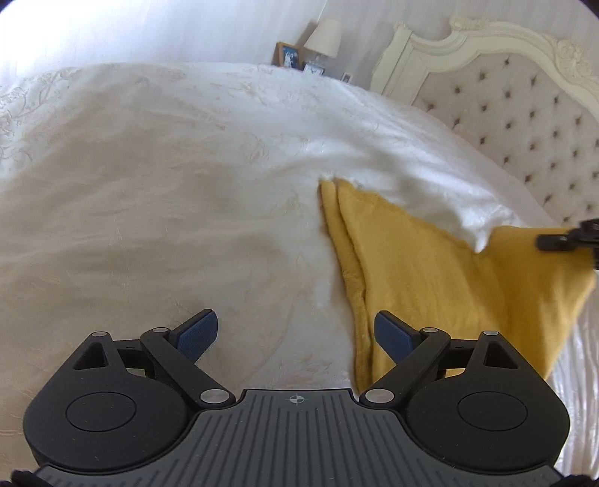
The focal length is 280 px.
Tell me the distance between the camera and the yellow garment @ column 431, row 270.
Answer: 0.274m
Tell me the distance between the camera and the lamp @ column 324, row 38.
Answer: 1.264m
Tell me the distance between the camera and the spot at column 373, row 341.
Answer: 0.179m
